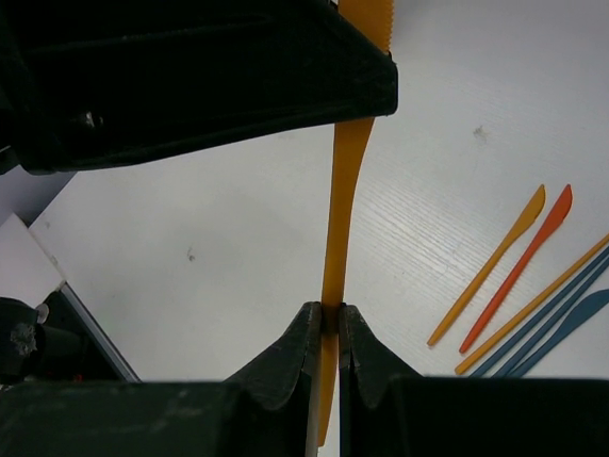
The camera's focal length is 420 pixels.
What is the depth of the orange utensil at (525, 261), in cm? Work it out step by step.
Actual size ≈ 17.4 cm
Edges: (468, 348), (571, 193)
Apparent size = sqrt((571 - 468)^2 + (348 - 193)^2) = 186 px
Depth = focal length * actual size / apparent size = 420 * 17.4 / 186 = 39.3 cm
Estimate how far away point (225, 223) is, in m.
0.505
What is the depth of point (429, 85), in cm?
48.1
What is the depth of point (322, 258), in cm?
44.6
